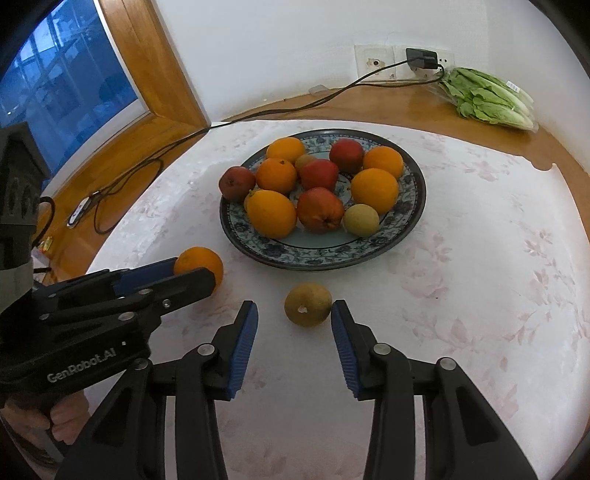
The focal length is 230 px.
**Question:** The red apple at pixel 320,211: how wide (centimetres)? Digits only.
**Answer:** 3.2

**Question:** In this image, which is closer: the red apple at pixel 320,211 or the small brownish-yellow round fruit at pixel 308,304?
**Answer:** small brownish-yellow round fruit

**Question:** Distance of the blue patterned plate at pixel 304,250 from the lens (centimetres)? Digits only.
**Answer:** 16.0

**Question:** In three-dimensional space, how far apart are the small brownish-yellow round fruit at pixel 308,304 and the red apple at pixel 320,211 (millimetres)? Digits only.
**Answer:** 62

